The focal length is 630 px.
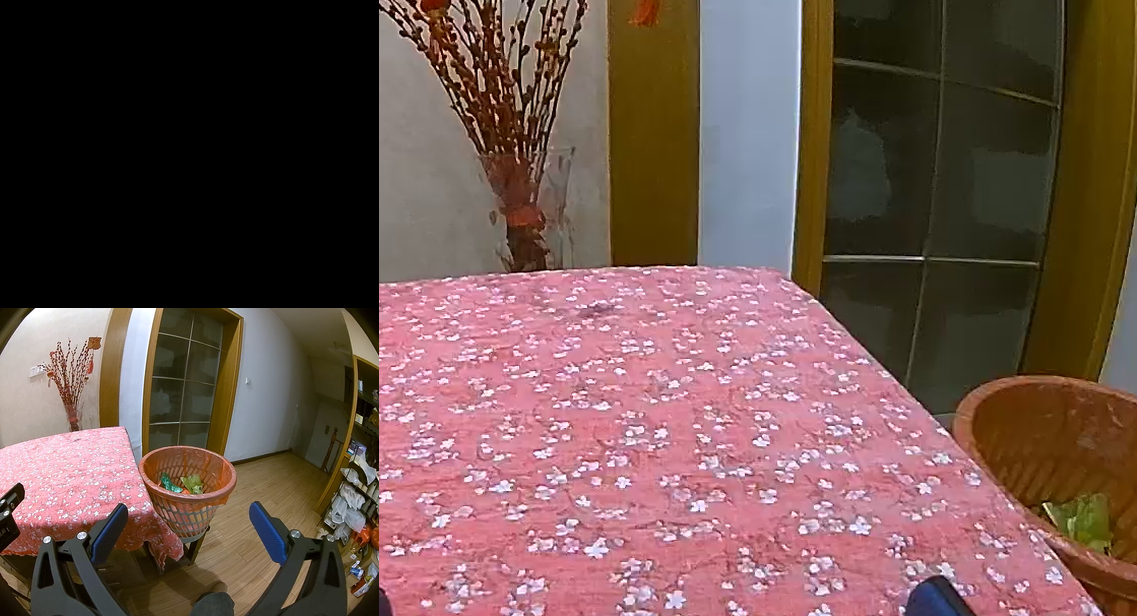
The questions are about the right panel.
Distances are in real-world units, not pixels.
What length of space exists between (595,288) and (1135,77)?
1759 millimetres

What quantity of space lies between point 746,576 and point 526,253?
64.1cm

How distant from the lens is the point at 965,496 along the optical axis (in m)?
0.34

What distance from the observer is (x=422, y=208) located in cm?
106.0

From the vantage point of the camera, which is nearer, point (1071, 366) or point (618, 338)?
point (618, 338)

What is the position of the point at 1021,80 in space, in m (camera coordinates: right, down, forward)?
(0.846, -0.740, 1.758)

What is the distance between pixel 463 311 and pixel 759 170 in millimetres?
780

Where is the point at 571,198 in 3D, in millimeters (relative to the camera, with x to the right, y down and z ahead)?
(-340, -212, 1119)

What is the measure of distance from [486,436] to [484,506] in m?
0.08

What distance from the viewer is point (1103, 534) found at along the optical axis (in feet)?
1.71

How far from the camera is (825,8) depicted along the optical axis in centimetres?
116.1

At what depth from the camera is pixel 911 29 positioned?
158.9cm

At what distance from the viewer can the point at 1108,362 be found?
1866 mm

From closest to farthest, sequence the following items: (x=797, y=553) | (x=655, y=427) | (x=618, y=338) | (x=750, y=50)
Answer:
(x=797, y=553) → (x=655, y=427) → (x=618, y=338) → (x=750, y=50)

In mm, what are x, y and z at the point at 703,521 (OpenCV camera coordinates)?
(-26, 107, 300)

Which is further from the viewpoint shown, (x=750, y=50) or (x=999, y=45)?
(x=999, y=45)

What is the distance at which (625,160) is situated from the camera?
1121 mm

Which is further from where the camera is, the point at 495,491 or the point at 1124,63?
the point at 1124,63

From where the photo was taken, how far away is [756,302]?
64.8cm

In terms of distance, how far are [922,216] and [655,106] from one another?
0.95 metres

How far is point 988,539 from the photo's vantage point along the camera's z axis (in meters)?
0.31

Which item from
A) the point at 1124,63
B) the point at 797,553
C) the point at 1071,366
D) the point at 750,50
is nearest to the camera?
the point at 797,553

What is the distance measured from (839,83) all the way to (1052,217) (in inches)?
35.46
